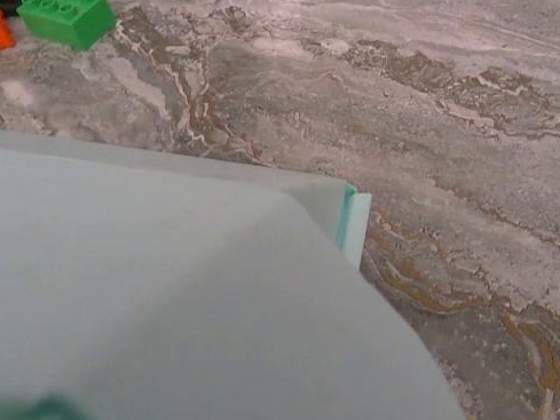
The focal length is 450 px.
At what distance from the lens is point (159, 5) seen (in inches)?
11.67

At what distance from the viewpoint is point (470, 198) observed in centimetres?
18.9

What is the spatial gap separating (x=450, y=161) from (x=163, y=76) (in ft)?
0.536

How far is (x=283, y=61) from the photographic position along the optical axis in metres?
0.251

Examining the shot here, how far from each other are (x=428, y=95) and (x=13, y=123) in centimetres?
22.5

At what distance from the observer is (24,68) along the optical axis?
0.274 metres

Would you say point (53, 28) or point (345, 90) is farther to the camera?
point (53, 28)

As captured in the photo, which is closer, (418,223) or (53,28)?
(418,223)

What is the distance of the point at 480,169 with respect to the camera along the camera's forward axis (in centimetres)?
19.7

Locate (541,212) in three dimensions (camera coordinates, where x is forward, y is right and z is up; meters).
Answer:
(0.182, 0.107, -0.001)

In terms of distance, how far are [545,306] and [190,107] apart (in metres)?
0.187

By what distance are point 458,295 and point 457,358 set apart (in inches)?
0.93

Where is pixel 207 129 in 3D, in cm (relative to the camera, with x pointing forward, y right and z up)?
(22.8, -3.7, 4.1)

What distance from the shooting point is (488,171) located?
0.642 feet

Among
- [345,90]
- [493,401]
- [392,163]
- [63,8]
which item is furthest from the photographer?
[63,8]

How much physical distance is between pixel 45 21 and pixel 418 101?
8.97 inches

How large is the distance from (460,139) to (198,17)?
0.181m

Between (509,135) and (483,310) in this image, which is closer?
(483,310)

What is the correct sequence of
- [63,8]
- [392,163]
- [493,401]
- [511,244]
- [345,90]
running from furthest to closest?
[63,8] → [345,90] → [392,163] → [511,244] → [493,401]

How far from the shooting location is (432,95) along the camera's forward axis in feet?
0.738

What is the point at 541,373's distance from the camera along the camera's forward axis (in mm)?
149

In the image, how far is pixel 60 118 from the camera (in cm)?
24.5

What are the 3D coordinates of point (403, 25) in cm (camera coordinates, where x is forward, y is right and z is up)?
(25.8, 7.2, 10.8)
